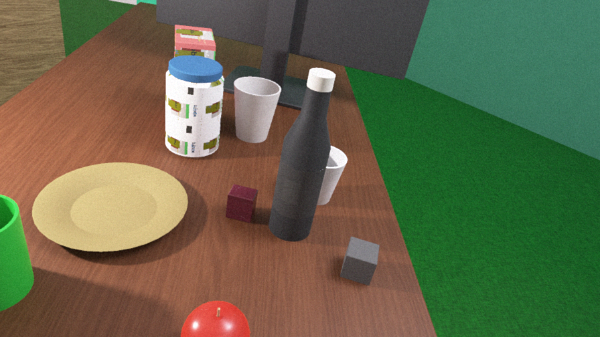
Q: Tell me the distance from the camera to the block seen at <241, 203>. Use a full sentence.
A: The distance between the lens and the block seen at <241, 203> is 580mm.
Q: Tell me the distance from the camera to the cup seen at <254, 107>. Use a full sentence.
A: The distance between the lens and the cup seen at <254, 107> is 737mm.
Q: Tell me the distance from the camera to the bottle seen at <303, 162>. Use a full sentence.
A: The distance between the lens and the bottle seen at <303, 162> is 511mm.
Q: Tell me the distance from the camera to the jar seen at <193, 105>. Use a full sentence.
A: The distance between the lens and the jar seen at <193, 105> is 650mm.
